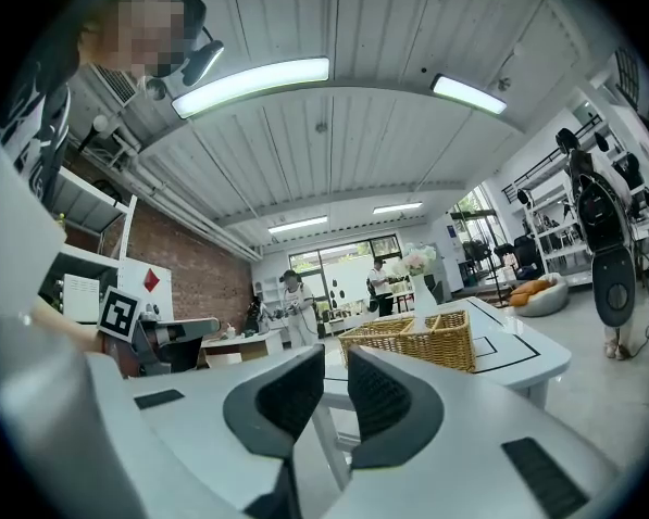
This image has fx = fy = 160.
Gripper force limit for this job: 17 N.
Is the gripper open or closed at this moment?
Open
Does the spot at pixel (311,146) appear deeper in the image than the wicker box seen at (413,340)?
Yes
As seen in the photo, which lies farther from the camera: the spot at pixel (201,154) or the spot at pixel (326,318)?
The spot at pixel (326,318)
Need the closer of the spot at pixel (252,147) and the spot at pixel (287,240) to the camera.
The spot at pixel (252,147)
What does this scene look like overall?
A wide-angle view shows a bright indoor workspace with white tables, a ribbed white ceiling and strip lights. Several people are around the room, with shelves along the sides and a brick wall on the left. Dark gripper fingers reach in from the bottom of the view.
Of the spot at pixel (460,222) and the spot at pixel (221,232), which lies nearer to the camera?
The spot at pixel (221,232)
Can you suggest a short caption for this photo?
Gripper's view of a busy, bright workshop
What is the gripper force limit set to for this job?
17 N
